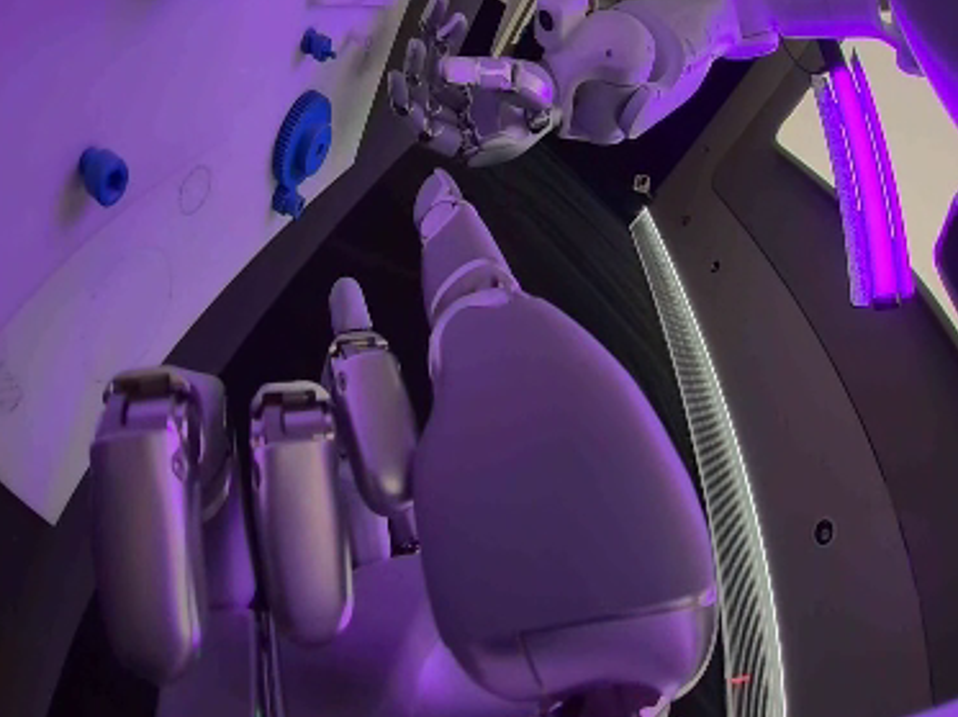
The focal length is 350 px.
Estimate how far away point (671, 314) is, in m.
1.790
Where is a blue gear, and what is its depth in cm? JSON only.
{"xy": [301, 142], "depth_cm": 21.7}
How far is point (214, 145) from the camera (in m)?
0.147
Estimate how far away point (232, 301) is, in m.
0.260
